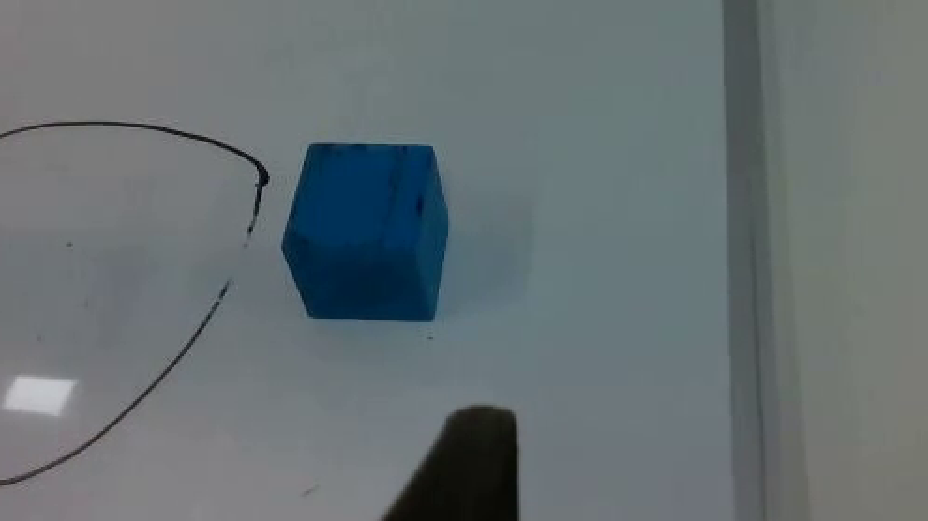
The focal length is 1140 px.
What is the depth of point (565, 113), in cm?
51.5
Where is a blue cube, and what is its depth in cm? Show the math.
Pixel: (366, 231)
Endpoints: (365, 145), (365, 319)
Apparent size = 319 - 145 = 174 px
Actual size ≈ 6.8 cm
Depth = focal length · actual size / apparent size = 1140 · 6.8 / 174 = 44.6 cm
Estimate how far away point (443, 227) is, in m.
0.457
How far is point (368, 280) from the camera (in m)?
0.424
